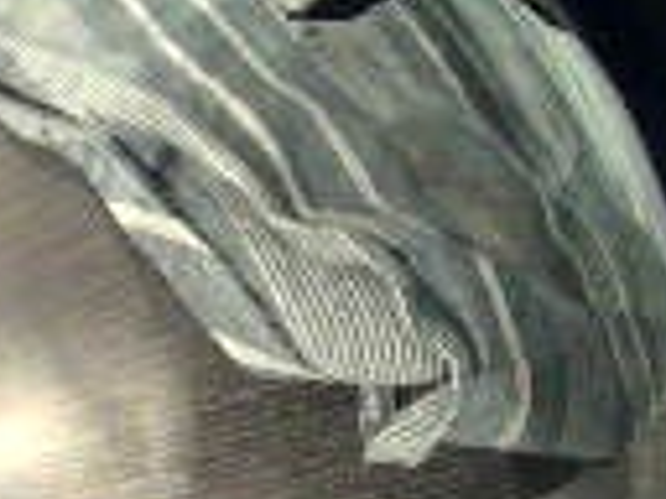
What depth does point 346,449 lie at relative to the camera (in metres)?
0.084

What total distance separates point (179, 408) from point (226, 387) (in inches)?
0.42

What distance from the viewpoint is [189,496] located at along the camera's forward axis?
0.073 m

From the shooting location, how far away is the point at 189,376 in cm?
7.6

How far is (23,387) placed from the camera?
2.53 inches

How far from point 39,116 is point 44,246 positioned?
2.9 centimetres

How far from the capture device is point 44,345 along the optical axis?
6.7 centimetres

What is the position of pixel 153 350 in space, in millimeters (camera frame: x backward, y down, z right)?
(-75, 19, -34)

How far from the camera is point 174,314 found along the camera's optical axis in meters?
0.077

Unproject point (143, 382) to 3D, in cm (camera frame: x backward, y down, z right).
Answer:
(-7.3, 2.6, -3.6)

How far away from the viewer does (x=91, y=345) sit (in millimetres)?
71

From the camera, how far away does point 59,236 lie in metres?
0.073

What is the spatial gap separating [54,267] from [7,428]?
0.041m

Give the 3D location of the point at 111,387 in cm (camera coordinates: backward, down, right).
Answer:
(-7.1, 2.7, -4.3)

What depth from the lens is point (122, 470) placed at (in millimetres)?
69

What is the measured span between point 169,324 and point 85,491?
0.044m

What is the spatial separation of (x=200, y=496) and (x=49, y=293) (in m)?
0.057
